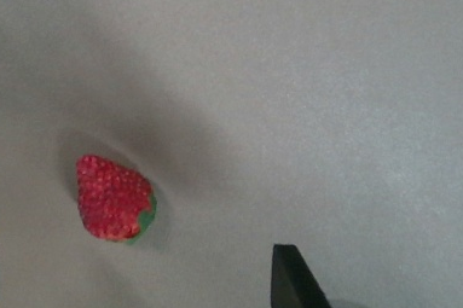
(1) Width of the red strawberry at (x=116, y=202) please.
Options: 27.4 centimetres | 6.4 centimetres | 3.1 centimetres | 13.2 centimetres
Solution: 3.1 centimetres
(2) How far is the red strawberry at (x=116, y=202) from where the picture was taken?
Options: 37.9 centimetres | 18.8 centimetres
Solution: 18.8 centimetres
